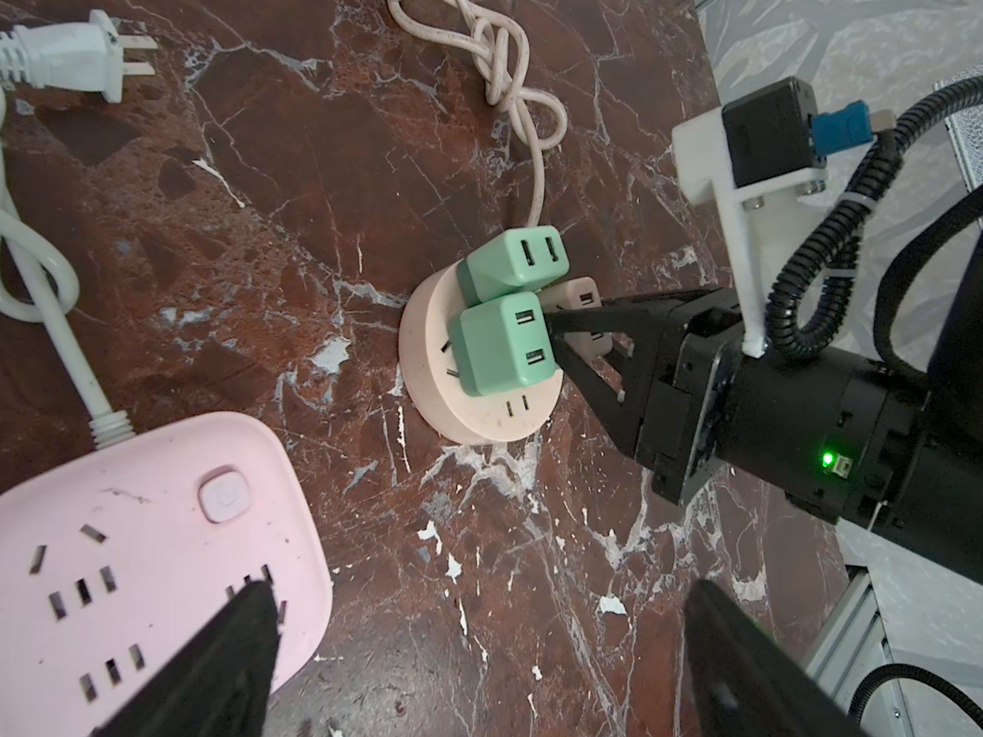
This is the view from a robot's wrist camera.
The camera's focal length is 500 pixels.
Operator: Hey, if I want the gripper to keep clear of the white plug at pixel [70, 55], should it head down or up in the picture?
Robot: down
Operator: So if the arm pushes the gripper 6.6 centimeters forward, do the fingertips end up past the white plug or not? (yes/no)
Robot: No
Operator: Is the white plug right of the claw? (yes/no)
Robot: No
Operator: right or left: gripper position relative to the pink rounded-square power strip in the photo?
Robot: right
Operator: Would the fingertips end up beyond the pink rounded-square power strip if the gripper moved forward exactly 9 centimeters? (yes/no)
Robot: Yes
